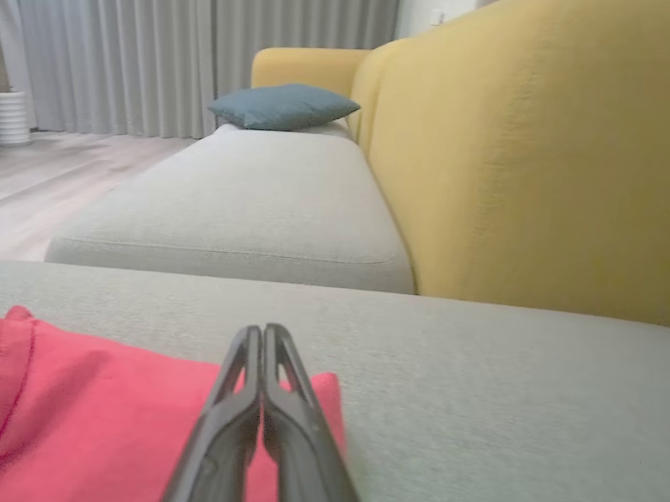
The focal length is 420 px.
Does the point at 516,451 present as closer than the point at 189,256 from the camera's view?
Yes

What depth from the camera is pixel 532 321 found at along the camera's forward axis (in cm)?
40.4

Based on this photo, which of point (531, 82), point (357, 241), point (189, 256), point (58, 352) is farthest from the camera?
point (357, 241)

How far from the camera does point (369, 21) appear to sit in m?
3.42

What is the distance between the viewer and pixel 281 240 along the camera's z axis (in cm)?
60.1

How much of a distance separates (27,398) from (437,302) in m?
0.35

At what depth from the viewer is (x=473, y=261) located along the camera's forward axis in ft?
1.79

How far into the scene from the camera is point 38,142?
3060 mm

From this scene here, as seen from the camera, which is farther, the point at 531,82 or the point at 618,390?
the point at 531,82

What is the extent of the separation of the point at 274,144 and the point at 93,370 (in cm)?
114.3

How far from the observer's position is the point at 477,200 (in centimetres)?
52.8

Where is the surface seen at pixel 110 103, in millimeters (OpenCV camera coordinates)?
(-1895, -1266, 3487)

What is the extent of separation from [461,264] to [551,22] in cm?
25.7

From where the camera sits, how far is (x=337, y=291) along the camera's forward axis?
1.365 ft

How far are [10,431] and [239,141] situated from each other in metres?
1.18

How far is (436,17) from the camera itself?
7.320 feet

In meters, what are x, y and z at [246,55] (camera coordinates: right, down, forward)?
(-0.704, -1.530, 3.454)
